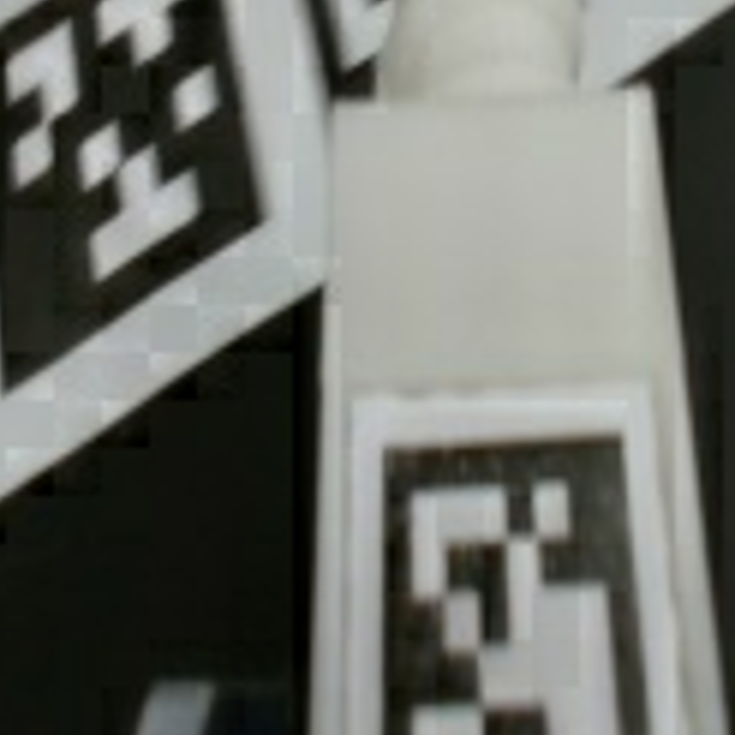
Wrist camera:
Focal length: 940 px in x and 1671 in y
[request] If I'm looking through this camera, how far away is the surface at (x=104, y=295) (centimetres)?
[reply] I'd say 17.1 cm.
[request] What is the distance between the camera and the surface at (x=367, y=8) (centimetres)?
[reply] About 17.7 cm from the camera.
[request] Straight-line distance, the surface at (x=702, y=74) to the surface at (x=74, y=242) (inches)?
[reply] Around 4.5 in, point to point.
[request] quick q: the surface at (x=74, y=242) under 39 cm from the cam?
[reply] Yep.
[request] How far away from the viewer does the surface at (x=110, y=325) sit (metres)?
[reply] Maybe 0.169 m.
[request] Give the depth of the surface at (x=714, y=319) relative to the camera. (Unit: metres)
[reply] Approximately 0.150 m.
